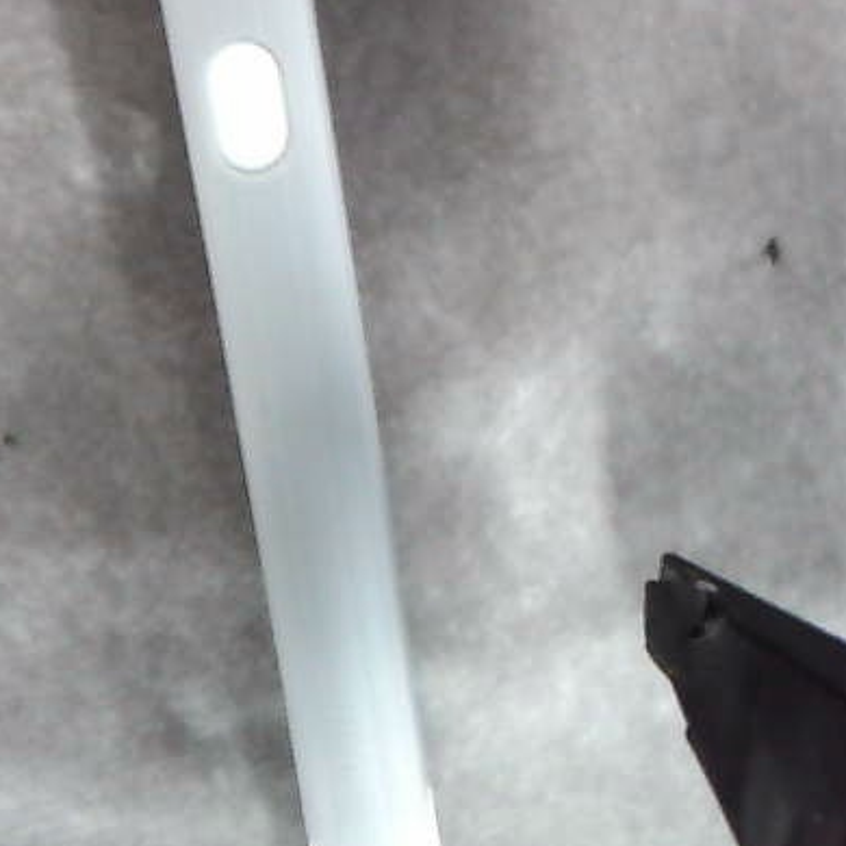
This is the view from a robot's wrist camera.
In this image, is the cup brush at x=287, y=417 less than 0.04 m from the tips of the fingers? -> Yes.
